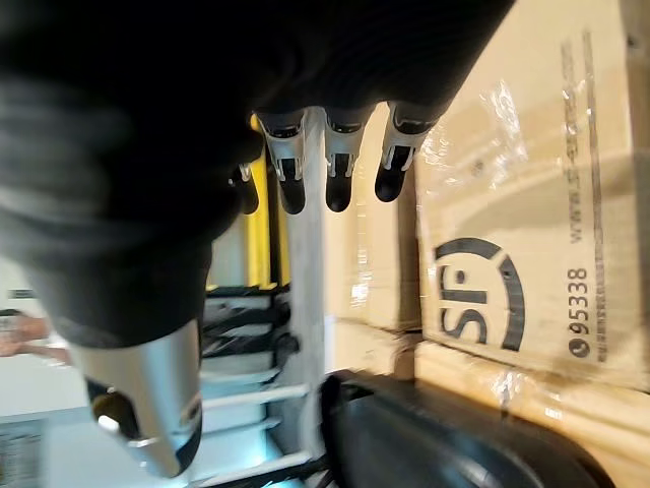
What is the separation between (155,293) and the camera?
0.06 meters

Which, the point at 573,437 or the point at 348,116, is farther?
the point at 573,437

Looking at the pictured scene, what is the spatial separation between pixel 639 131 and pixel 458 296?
0.497 ft

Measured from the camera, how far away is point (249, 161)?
0.218ft

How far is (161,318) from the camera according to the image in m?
0.07

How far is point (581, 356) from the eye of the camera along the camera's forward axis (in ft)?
0.60

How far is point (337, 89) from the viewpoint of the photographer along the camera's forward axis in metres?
0.07

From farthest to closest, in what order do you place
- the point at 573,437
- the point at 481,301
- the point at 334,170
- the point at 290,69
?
the point at 481,301 → the point at 573,437 → the point at 334,170 → the point at 290,69

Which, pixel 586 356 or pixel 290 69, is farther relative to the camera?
pixel 586 356

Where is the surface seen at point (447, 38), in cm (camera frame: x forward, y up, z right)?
(6.0, 4.3, 2.6)

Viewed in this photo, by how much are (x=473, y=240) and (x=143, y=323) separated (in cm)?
24.1

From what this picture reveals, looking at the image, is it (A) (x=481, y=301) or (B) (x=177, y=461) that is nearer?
(B) (x=177, y=461)

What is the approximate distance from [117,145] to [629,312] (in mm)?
232

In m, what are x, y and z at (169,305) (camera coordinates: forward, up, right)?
(0.064, -0.010, -0.031)

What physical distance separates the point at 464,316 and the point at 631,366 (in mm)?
104

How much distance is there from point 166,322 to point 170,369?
15mm

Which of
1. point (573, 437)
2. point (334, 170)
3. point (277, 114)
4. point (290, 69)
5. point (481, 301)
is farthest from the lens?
point (481, 301)

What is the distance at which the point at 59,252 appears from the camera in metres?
0.05

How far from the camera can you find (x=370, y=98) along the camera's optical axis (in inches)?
3.01

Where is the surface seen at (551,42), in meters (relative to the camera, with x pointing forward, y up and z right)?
(0.184, 0.131, 0.143)

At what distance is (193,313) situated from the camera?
72 millimetres

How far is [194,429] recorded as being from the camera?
0.10 m

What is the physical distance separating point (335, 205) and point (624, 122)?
15.7 cm
